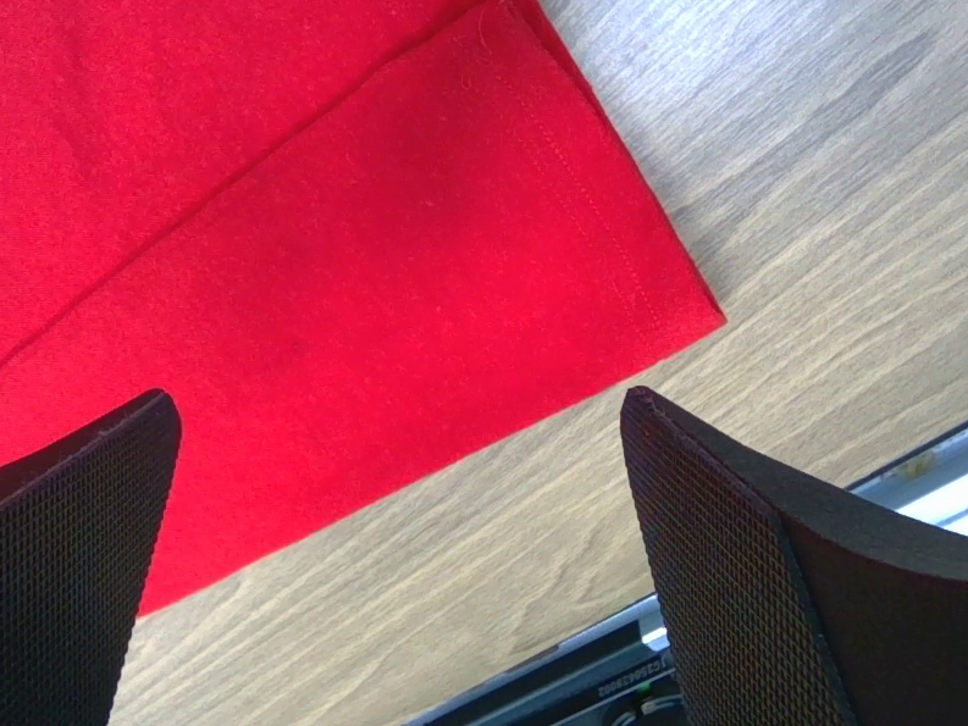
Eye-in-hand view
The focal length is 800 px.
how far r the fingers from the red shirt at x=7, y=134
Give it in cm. It measures 14.7 cm.
